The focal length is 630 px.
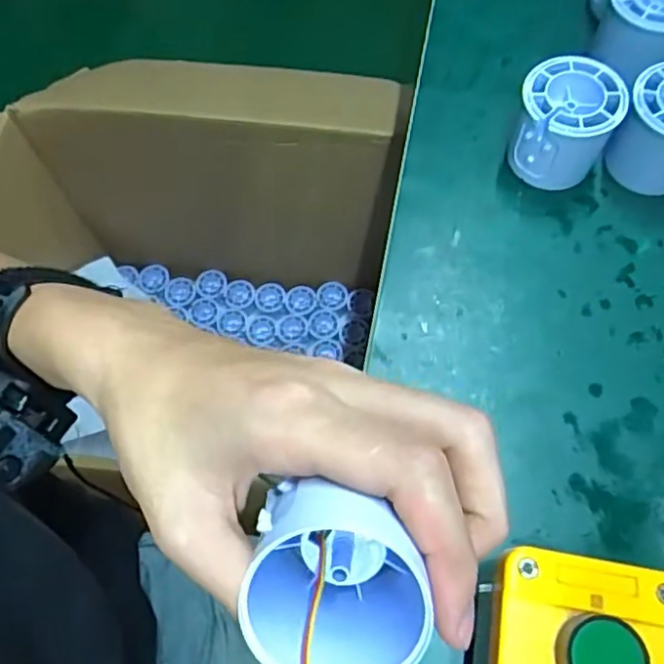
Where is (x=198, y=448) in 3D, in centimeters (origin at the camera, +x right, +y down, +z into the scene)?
(-4.2, 3.7, 19.8)

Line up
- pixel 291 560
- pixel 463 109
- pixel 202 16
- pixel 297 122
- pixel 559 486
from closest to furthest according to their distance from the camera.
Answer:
1. pixel 291 560
2. pixel 559 486
3. pixel 463 109
4. pixel 297 122
5. pixel 202 16

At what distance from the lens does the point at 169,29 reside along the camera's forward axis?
5.953 feet

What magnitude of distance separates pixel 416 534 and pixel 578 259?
0.814 ft

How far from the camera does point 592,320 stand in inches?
13.53

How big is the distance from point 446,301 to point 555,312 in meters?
0.06

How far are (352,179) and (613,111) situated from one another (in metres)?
0.52

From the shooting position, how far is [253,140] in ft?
2.68

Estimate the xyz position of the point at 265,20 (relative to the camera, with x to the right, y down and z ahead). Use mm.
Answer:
(-194, -906, 1815)

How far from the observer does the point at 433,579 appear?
16.2 centimetres

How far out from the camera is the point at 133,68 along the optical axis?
36.58 inches

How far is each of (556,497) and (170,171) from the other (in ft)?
2.40

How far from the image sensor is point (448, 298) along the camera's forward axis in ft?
1.15

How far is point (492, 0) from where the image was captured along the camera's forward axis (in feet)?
1.46

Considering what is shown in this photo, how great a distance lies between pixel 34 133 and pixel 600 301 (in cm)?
77.4

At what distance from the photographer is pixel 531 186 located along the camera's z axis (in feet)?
1.25

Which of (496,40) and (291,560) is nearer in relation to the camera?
(291,560)

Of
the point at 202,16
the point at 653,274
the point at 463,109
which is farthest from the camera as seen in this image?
the point at 202,16

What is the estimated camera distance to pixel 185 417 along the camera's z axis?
0.20m

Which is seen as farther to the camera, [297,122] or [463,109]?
[297,122]

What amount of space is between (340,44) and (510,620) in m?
1.87

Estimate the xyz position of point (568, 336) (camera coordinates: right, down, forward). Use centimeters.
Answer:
(12.9, 0.2, 34.1)

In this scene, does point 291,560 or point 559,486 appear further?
point 559,486
